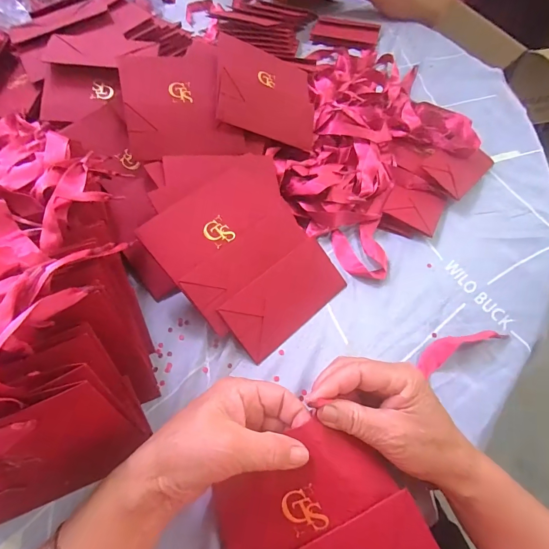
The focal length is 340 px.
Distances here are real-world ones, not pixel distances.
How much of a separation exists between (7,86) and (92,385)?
20.66 inches

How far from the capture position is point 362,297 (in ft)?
1.280

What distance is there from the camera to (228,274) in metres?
0.353

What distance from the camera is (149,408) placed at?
32.1 cm

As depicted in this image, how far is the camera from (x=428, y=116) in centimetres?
55.2

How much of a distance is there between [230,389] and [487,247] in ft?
1.240

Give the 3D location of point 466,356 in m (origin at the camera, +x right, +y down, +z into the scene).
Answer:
(0.200, 0.085, 0.357)

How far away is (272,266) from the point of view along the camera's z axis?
0.366m

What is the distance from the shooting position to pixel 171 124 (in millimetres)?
427

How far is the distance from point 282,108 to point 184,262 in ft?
0.910

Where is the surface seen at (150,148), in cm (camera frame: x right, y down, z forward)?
(-14.9, -15.2, 41.3)

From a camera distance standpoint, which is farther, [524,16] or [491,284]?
[524,16]

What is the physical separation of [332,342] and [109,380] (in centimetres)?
21.2

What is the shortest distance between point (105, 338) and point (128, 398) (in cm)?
5.2

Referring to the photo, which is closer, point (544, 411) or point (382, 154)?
point (382, 154)

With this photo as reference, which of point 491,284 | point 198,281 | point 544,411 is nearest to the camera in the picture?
point 198,281

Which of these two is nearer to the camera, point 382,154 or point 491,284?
point 491,284

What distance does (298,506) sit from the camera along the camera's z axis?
0.234 m

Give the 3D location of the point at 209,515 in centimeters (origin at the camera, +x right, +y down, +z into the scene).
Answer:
(-5.1, 18.9, 26.9)

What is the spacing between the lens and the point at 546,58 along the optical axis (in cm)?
105.4

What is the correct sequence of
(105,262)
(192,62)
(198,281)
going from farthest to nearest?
(192,62) > (198,281) > (105,262)

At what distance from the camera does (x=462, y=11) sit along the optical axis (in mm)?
1001

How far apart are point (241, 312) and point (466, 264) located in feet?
0.929
